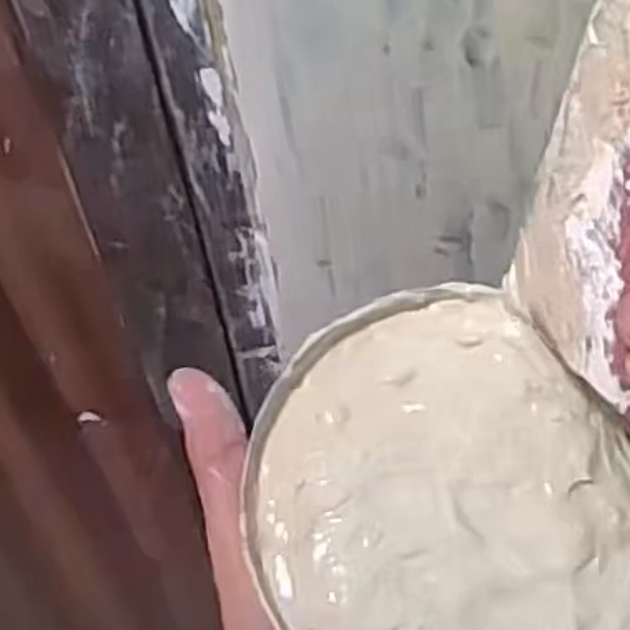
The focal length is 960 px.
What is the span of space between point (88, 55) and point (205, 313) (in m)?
0.18

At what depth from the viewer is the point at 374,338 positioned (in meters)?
0.35

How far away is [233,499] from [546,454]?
109mm

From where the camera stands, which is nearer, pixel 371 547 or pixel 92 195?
pixel 371 547

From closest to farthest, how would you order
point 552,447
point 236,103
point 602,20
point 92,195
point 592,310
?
point 602,20
point 592,310
point 552,447
point 236,103
point 92,195

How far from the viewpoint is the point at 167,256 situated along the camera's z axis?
613mm

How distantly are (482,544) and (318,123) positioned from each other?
263 millimetres

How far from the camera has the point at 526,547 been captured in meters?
0.32

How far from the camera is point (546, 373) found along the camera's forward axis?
1.114 ft

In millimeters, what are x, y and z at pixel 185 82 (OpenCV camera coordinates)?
(-67, -121, 513)

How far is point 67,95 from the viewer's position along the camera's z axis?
0.54 metres

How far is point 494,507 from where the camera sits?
32.6 cm

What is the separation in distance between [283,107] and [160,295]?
0.574 feet

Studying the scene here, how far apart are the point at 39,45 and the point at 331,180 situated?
0.549ft

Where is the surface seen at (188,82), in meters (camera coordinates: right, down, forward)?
(-0.065, -0.121, 0.511)

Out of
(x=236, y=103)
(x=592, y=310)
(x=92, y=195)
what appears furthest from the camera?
(x=92, y=195)

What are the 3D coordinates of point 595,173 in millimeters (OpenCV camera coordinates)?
(84, -42, 285)

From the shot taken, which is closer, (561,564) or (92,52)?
(561,564)

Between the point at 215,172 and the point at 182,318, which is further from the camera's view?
the point at 182,318

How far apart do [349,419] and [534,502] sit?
70 millimetres

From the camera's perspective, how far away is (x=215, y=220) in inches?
22.54

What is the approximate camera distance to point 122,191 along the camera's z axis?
0.58 metres

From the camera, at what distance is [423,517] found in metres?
0.33
